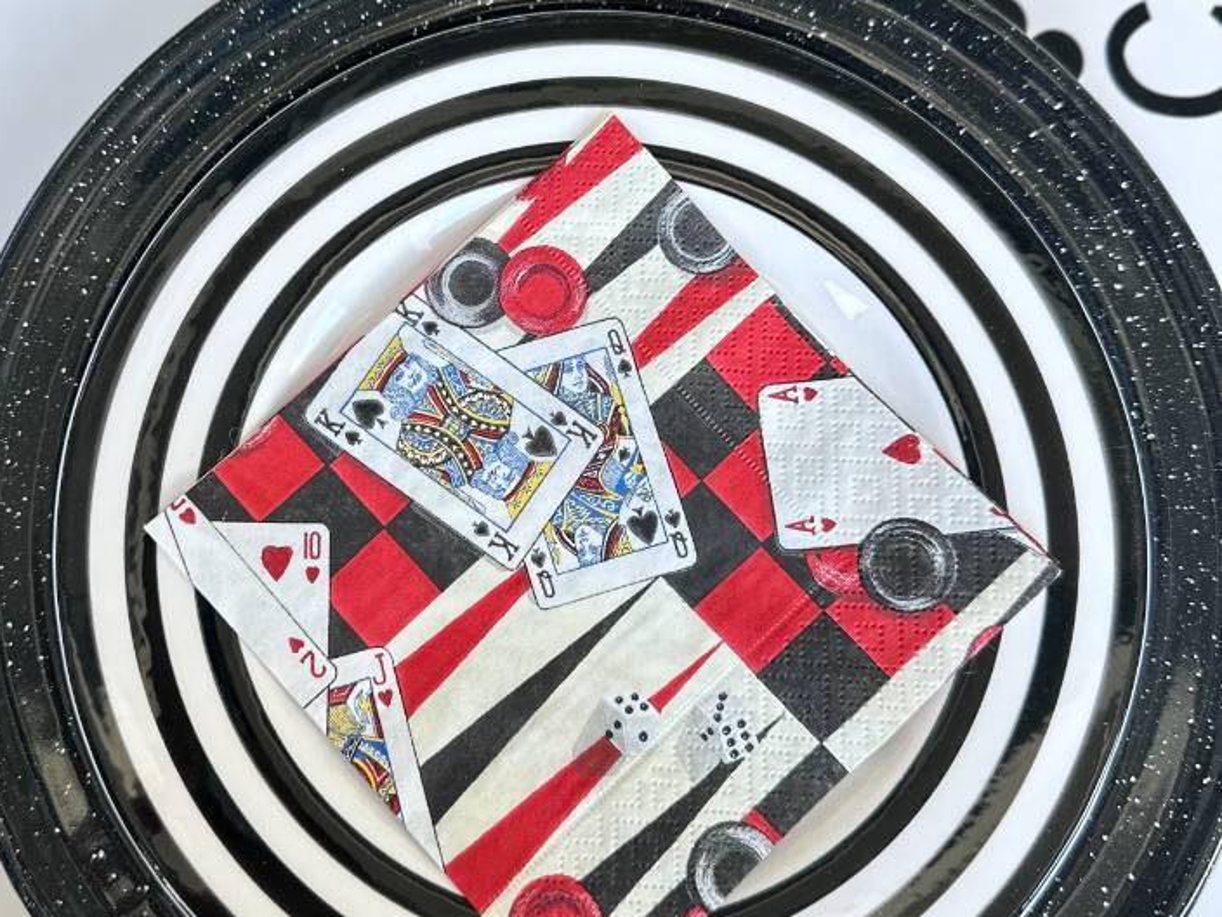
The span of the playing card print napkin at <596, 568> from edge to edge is 12.8 centimetres.
